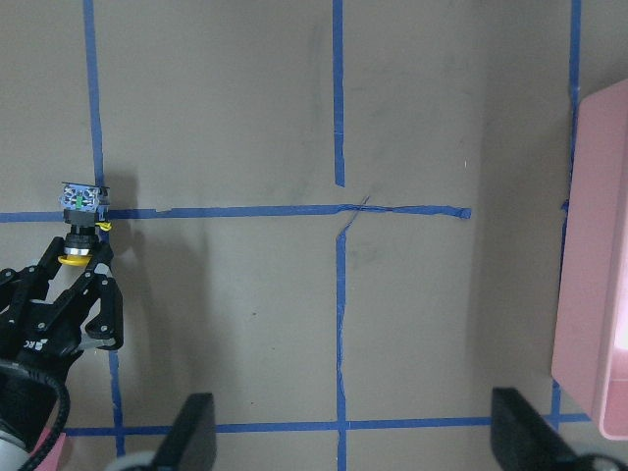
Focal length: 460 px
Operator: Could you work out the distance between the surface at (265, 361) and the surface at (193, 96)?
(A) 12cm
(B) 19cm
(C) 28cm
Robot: (C)
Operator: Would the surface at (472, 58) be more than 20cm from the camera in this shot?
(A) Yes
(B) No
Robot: (A)
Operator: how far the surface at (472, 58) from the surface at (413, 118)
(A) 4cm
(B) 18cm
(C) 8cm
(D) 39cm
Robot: (C)
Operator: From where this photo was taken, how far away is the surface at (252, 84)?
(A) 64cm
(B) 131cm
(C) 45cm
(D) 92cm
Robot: (C)
